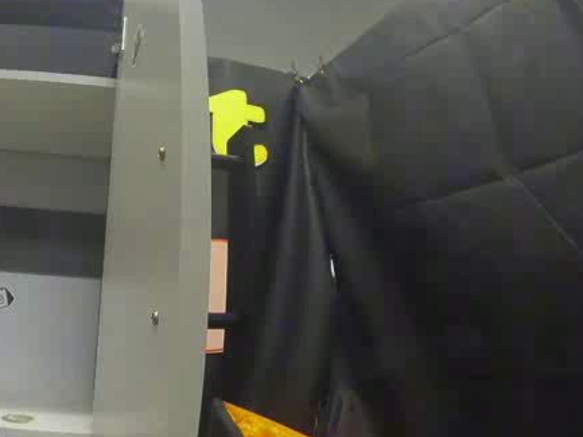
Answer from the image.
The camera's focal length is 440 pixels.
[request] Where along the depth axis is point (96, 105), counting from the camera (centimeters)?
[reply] 50.6 cm.
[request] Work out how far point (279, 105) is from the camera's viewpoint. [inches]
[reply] 52.5 in.
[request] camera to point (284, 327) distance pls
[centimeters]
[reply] 107.3 cm.
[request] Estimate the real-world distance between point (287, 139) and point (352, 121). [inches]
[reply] 9.9 in.
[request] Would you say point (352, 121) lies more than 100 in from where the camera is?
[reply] No.
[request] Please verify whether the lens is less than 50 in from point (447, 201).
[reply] Yes.
